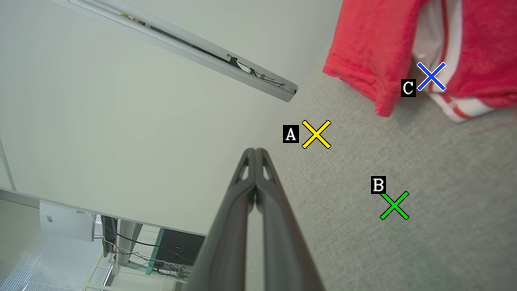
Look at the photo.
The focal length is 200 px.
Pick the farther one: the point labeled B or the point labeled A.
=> the point labeled A
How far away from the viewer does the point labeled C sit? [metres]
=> approximately 0.128 m
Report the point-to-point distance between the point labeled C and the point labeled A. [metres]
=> approximately 0.136 m
